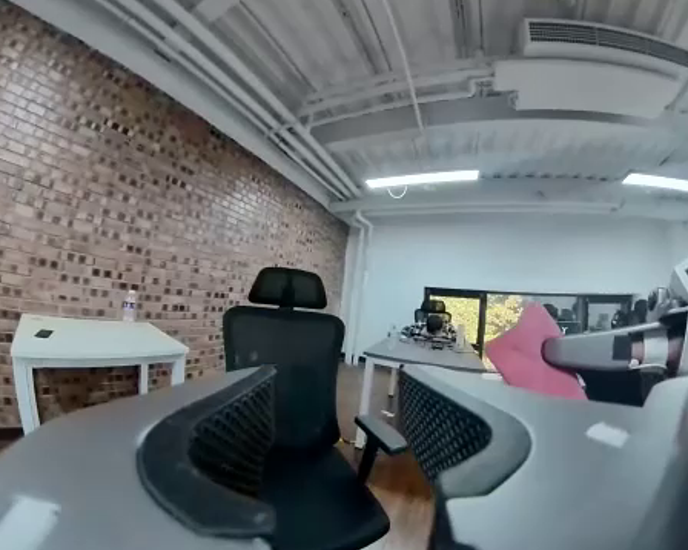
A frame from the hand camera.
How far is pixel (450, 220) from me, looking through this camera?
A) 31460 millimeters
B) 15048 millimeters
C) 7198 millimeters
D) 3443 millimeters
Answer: D
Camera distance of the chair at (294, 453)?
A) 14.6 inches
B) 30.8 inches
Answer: B
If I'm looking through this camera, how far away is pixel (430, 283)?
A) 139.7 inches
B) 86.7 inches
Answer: A
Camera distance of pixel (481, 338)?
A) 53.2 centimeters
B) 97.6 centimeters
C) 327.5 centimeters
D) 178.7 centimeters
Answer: C
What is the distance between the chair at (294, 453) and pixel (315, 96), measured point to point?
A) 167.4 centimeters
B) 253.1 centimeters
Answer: B
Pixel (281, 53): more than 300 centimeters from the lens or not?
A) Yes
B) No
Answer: B
